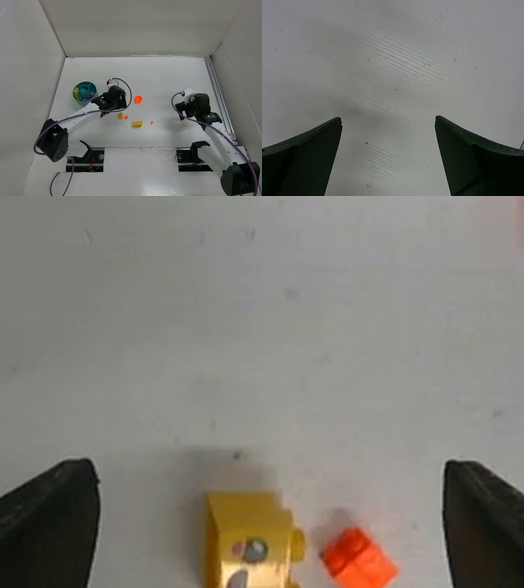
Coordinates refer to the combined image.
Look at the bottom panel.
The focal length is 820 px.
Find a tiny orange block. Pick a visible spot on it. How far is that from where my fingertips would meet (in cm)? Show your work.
Where the fingertips would meet: at (263, 478), depth ~ 14.9 cm
Tiny orange block: at (356, 566), depth ~ 23.5 cm
Ahead = object depth - fingertip depth = 23.5 - 14.9 = 8.6 cm
Right of the fingertips ~ 2.3 cm
Down from the fingertips ~ 3.5 cm
Straight-line distance = sqrt(ahead**2 + right**2 + down**2) = sqrt(8.6**2 + 2.3**2 + 3.5**2) = 9.6 cm
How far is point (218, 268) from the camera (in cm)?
22.6
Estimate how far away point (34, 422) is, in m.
0.223
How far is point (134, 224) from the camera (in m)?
0.220
